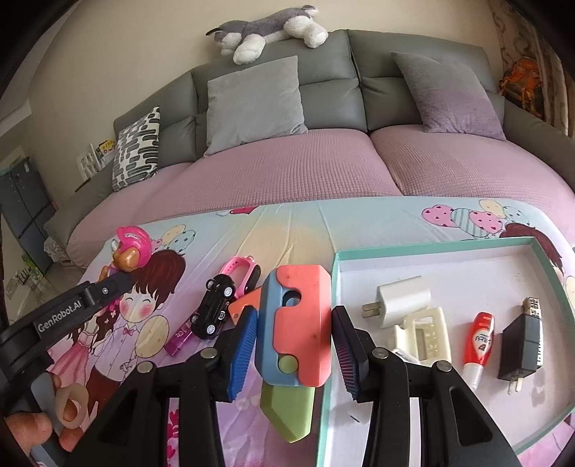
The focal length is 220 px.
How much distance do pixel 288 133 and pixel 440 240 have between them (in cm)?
63.4

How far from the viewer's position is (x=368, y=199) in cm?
33.4

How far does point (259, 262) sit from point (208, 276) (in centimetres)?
7.4

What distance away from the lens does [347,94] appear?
69.5 cm

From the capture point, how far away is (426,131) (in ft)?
1.796

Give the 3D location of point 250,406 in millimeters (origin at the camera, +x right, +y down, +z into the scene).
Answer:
(-37, 136, 161)

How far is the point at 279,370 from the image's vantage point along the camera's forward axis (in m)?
0.101

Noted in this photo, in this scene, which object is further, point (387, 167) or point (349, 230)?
point (387, 167)

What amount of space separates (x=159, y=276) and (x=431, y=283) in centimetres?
37.0

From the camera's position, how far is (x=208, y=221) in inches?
15.20

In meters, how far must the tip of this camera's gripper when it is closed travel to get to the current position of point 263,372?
0.040

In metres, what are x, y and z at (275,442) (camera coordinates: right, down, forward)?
(-0.014, 0.156, 0.133)

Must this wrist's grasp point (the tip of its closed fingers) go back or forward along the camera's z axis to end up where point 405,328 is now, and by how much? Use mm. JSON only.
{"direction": "forward", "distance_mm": 28}

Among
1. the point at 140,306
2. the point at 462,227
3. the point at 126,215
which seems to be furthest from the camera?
the point at 126,215

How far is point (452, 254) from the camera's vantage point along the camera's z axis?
201 mm

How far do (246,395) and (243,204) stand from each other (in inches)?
14.02

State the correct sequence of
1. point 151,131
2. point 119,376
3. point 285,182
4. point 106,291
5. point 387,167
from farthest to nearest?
point 151,131 → point 387,167 → point 285,182 → point 119,376 → point 106,291

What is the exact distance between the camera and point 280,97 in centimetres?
64.7

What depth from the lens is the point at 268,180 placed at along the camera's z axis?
47.3 cm

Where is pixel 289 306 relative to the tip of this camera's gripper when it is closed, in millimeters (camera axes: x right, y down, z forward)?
(-2, -7, -8)

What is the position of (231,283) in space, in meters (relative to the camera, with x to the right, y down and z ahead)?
(-0.062, 0.031, 0.224)

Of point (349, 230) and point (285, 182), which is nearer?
point (349, 230)

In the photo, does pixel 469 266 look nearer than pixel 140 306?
Yes

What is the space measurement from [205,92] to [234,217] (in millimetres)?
937

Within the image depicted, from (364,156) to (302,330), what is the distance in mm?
510

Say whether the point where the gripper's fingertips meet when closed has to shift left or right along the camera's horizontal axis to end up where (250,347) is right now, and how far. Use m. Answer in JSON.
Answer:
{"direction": "left", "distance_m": 0.021}

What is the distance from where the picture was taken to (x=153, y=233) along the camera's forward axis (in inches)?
16.24
